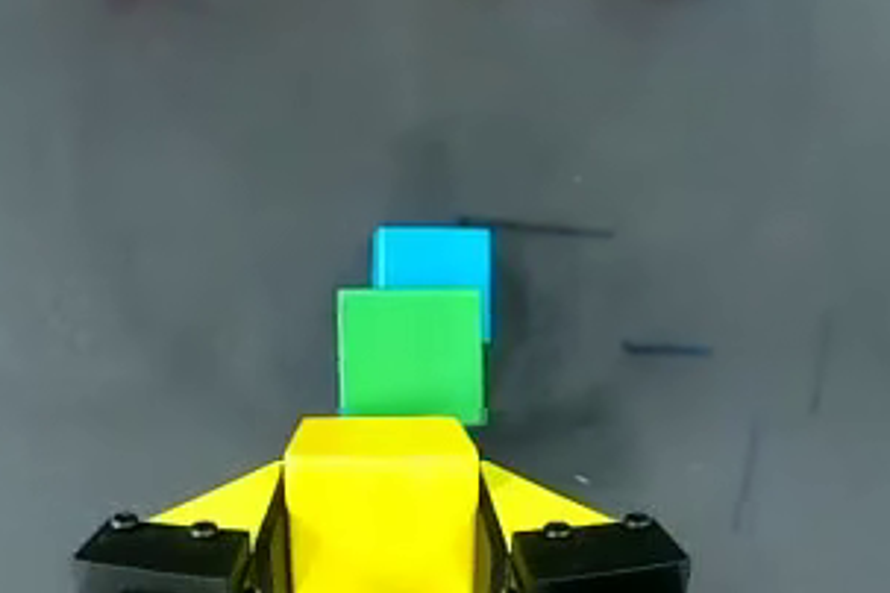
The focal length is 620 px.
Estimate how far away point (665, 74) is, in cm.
20.3
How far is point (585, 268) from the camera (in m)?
0.19
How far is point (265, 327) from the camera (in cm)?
18.3
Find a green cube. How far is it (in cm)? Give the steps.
Position in the image: (406, 342)
Opposite edges: (339, 356), (483, 356)
Size in the image = 483 - 339 = 144 px
Physical size ≈ 3.0 cm
Depth = focal length × physical size / size in the image = 620 × 3.0 / 144 = 12.9 cm
